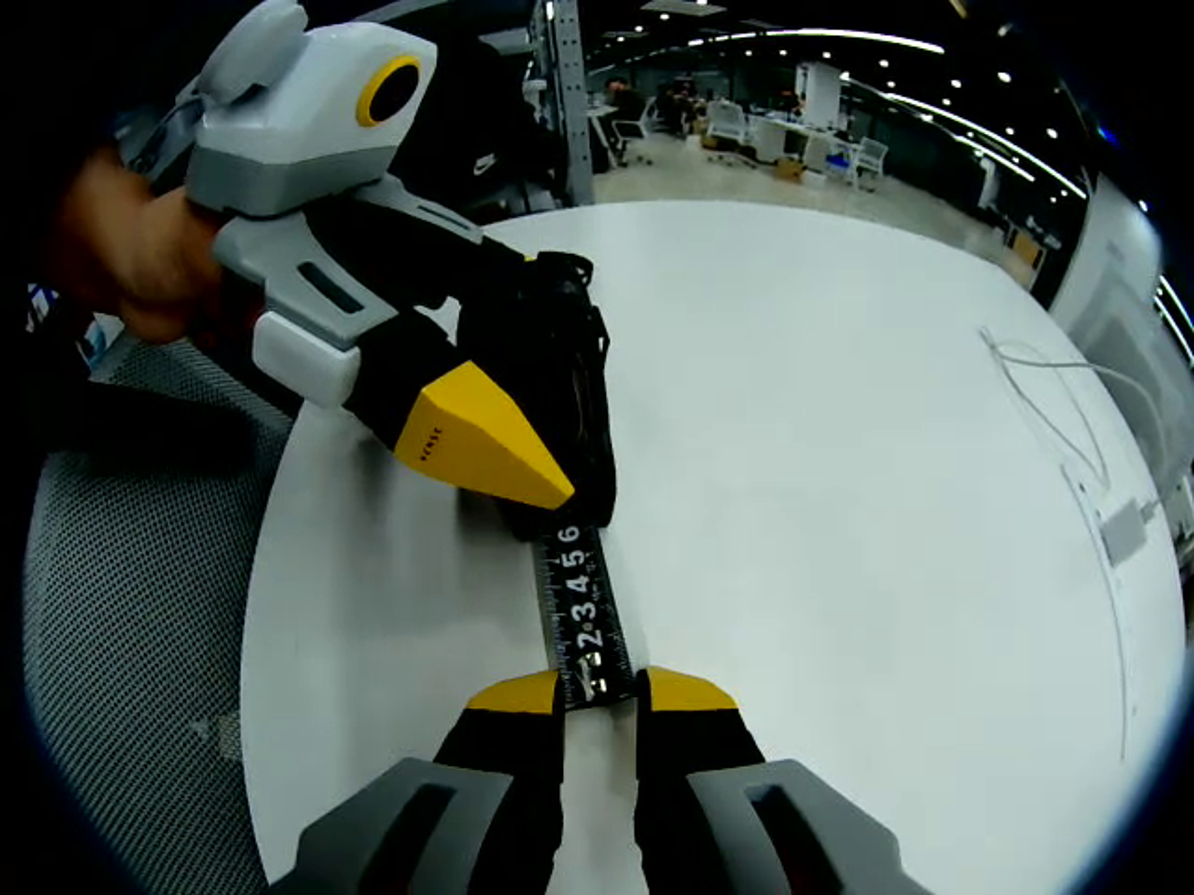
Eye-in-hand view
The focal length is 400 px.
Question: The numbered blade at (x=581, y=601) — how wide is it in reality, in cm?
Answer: Maybe 2.0 cm.

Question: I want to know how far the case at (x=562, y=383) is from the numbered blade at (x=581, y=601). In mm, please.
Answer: That's roughly 73 mm.

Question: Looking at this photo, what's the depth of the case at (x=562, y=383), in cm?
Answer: About 13.2 cm.

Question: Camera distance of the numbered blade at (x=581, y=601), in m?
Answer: The camera is 0.124 m from the numbered blade at (x=581, y=601).

